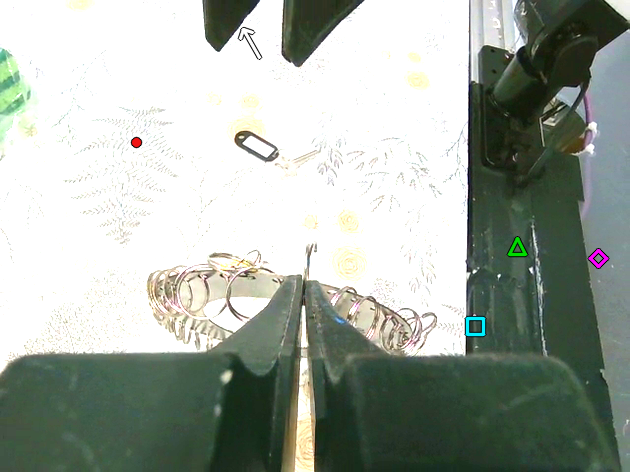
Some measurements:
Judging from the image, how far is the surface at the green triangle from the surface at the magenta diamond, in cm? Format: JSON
{"value_cm": 8.6}
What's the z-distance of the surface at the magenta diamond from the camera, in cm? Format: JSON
{"value_cm": 38.2}
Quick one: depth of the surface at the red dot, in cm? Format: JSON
{"value_cm": 36.9}
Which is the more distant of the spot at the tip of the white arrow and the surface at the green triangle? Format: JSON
{"value": "spot at the tip of the white arrow"}
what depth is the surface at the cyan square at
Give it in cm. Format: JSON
{"value_cm": 33.4}
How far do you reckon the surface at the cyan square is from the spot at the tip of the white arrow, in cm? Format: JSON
{"value_cm": 41.8}
